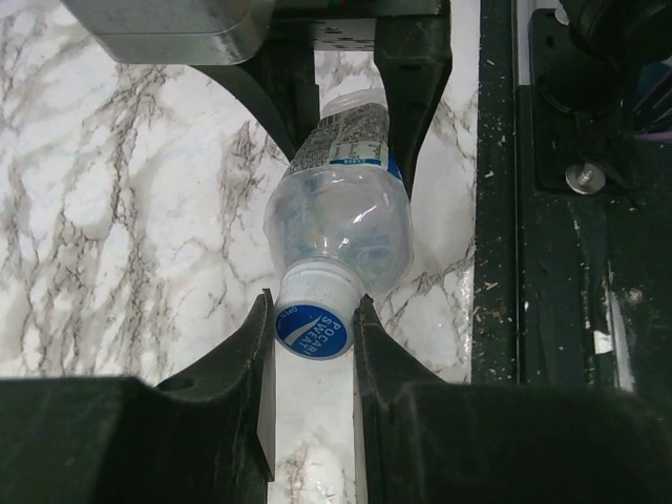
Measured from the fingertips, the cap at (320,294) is 1.6 centimetres away.
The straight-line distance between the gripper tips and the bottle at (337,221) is 3.4 centimetres.
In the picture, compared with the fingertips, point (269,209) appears higher.
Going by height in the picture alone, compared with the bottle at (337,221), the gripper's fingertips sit lower.
